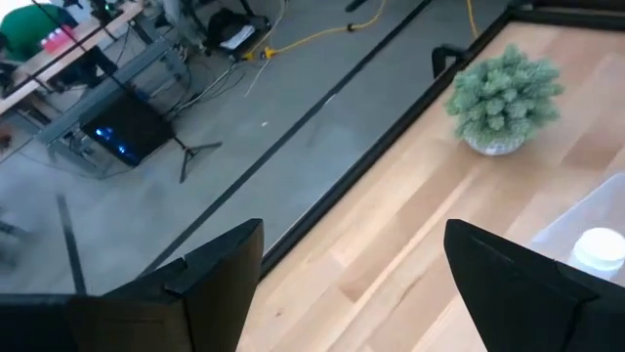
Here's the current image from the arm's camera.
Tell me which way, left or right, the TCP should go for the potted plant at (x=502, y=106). right
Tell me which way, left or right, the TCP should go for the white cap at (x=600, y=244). right
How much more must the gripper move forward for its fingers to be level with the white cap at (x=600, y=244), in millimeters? 189 mm
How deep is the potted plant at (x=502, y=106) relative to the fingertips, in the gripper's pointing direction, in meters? 0.331 m
